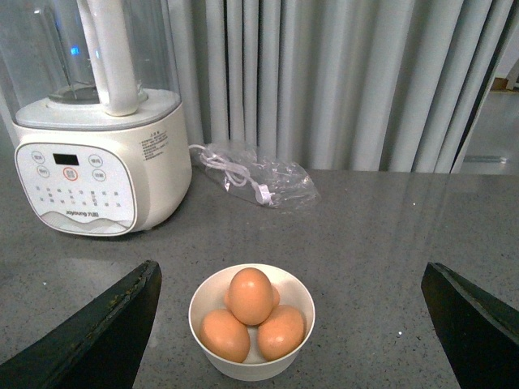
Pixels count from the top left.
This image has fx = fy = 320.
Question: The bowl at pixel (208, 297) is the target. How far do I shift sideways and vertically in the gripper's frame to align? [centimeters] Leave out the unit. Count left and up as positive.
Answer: +6, -18

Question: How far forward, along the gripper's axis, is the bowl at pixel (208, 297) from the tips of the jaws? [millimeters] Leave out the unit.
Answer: 157

